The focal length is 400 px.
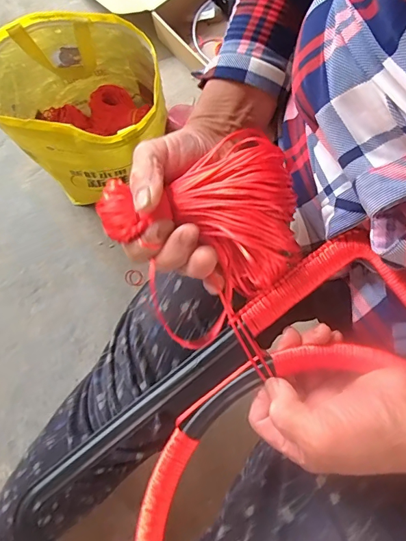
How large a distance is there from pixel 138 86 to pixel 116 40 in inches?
5.24

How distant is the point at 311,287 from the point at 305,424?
9.5 cm

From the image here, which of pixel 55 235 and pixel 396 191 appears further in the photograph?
pixel 55 235

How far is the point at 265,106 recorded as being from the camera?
0.341 metres

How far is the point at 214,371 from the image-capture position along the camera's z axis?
312 mm

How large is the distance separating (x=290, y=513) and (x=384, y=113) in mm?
297

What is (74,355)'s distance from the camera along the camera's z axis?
2.452 ft

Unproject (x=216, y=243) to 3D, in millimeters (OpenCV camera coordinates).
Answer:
(10, -23, 306)

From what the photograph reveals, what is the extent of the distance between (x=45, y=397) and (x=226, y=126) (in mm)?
602

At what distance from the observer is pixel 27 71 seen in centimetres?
62.8

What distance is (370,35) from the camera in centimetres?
20.8

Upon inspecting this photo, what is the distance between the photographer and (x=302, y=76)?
0.259 m

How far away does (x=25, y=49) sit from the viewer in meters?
0.592

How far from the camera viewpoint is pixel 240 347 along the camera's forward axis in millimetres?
312

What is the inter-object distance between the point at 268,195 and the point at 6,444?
2.160ft

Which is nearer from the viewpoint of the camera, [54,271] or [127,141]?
[127,141]

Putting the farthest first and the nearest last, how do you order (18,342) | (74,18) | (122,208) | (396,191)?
(18,342) → (74,18) → (122,208) → (396,191)

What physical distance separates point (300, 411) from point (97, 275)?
1.803 ft

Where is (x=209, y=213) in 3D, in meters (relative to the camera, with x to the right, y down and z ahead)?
(0.005, -0.043, 0.289)

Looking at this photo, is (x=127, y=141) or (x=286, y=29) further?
(x=127, y=141)

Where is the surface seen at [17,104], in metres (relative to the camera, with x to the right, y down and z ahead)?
(-0.306, -0.276, 0.644)

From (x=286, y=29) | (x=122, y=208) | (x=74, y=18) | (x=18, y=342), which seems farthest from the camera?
(x=18, y=342)

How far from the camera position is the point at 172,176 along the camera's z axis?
0.986 feet
